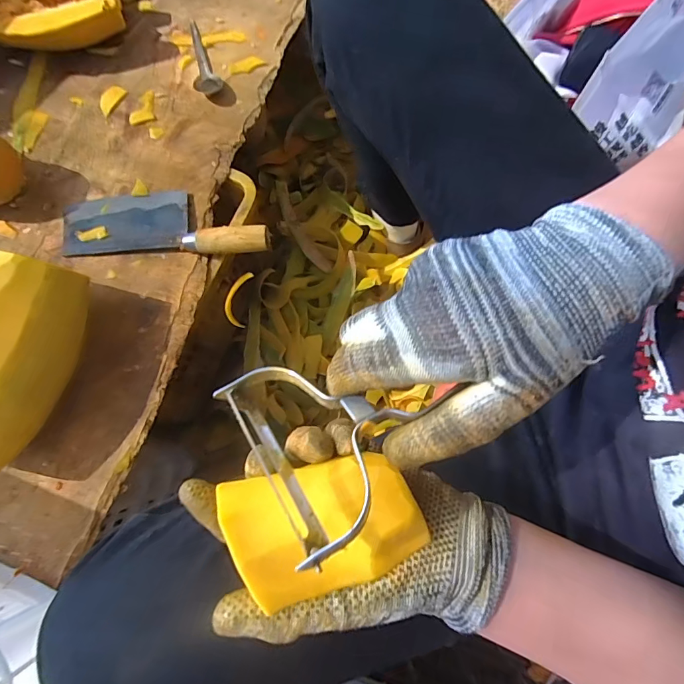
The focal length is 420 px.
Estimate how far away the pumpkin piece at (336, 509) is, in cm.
20.0
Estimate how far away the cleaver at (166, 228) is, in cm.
51.9
